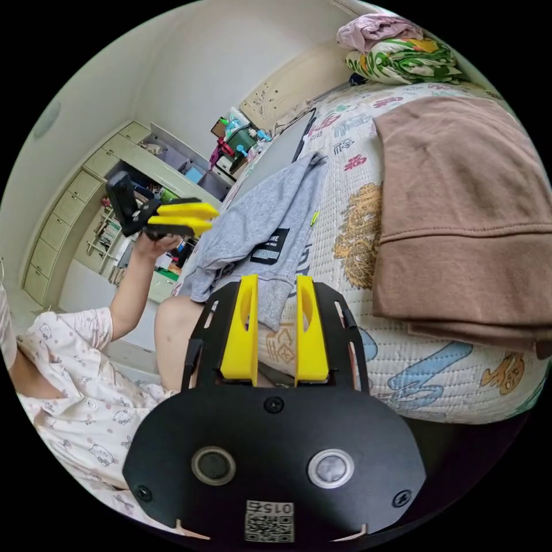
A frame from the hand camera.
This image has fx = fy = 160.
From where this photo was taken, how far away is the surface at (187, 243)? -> 4.083 m.
